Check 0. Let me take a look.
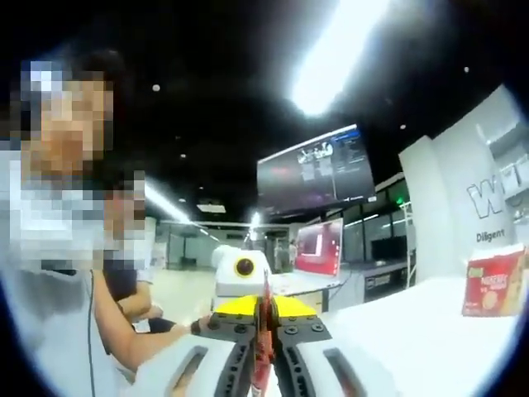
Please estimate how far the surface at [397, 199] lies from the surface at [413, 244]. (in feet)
Looks like 5.0 feet.
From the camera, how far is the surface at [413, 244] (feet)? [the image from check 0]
About 5.9 feet.
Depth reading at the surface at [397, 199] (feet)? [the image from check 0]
Close to 9.7 feet.
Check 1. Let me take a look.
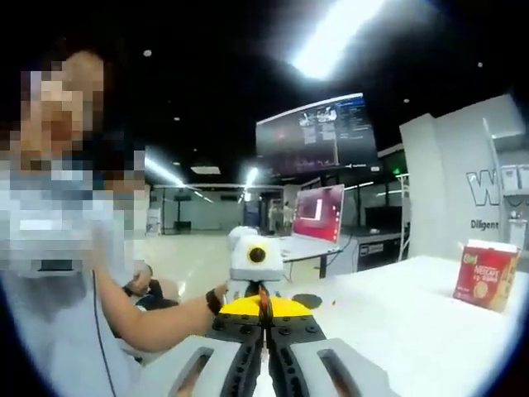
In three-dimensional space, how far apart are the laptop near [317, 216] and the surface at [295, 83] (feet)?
6.2 feet
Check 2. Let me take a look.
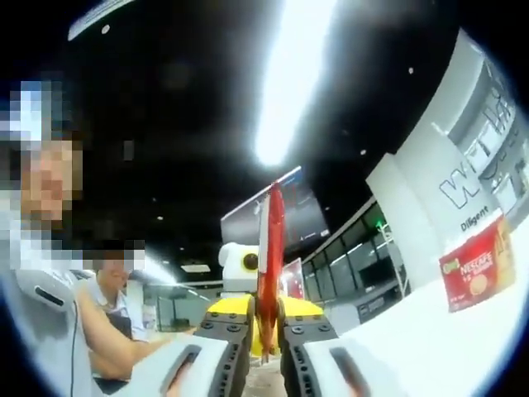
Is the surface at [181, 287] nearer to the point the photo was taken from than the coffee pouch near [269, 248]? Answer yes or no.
no
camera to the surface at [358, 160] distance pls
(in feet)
The surface at [358, 160] sits about 7.8 feet away.
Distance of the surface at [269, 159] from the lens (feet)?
The depth is 7.4 feet.
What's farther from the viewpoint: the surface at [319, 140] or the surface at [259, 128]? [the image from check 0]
The surface at [259, 128], it's more distant.
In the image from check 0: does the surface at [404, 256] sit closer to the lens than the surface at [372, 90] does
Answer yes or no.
no
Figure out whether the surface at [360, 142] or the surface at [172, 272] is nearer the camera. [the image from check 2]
The nearer one is the surface at [360, 142].
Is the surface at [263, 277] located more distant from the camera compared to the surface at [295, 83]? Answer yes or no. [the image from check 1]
no
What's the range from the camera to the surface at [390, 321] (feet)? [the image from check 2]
1.4 feet, roughly.
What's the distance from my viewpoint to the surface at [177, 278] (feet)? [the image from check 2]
The surface at [177, 278] sits about 15.7 feet away.
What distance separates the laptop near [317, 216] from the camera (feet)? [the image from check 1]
That's 2.4 feet.
